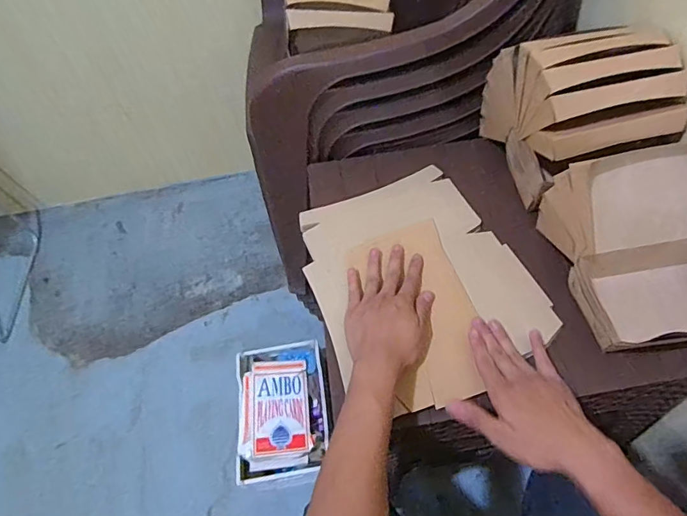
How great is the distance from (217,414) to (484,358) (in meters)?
0.833

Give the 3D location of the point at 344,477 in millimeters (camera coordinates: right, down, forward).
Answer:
(2, 195, 396)

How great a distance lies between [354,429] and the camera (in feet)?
1.392

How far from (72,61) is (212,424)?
1.072 metres

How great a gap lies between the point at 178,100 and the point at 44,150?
0.462 metres

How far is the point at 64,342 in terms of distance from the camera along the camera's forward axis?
1.328m

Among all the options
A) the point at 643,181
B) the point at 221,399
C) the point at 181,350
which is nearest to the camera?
the point at 643,181

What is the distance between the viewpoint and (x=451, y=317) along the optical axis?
562 mm

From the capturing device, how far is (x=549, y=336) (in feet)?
1.744

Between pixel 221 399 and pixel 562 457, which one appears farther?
pixel 221 399

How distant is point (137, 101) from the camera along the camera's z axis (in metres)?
1.457

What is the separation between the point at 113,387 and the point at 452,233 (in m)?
1.059

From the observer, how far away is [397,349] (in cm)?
49.6

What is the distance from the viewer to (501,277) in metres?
0.584

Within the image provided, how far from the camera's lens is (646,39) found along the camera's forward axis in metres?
0.561

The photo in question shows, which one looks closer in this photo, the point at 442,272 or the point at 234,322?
the point at 442,272

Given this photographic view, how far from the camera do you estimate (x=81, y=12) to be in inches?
48.20

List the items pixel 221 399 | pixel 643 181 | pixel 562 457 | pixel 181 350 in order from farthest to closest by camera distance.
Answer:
1. pixel 181 350
2. pixel 221 399
3. pixel 643 181
4. pixel 562 457

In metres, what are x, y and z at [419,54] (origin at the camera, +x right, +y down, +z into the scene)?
(0.128, -0.335, 0.742)

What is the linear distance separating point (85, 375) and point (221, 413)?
0.433m

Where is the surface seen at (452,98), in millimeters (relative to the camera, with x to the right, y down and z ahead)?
(188, -271, 760)

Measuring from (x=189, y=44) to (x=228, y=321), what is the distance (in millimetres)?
796

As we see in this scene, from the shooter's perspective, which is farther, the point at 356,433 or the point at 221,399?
the point at 221,399
